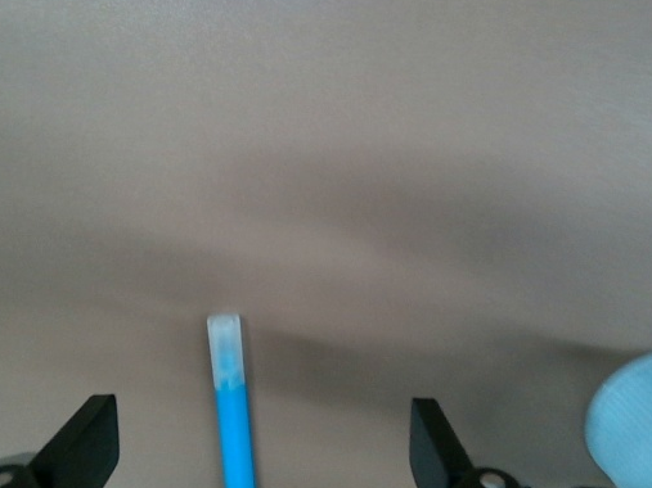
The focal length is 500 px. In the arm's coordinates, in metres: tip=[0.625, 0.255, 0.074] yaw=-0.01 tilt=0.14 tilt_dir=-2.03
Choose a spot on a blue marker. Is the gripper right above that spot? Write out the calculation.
Blue marker: pixel (224, 326)
Spot straight below the gripper: (288, 314)
Error right in the image ≈ -0.030 m
Error up in the image ≈ -0.005 m
Image right, in the arm's axes = (cos(yaw), sin(yaw)) = (cos(-0.01), sin(-0.01)) = (1.000, -0.010)
Image up, in the arm's axes = (-sin(yaw), cos(yaw)) = (0.010, 1.000)
Move = error right × image right + error up × image up = -0.030 × (1.000, -0.010) + (-0.005) × (0.010, 1.000) = (-0.030, -0.005) m
Goal = tip + move = (0.625, 0.255) + (-0.030, -0.005) = (0.595, 0.250) m
Distance to move = √((-0.030)² + (-0.005)²) = 0.030 m
Lined up (within 0.02 m)? 0.030 ≥ 0.02, so no
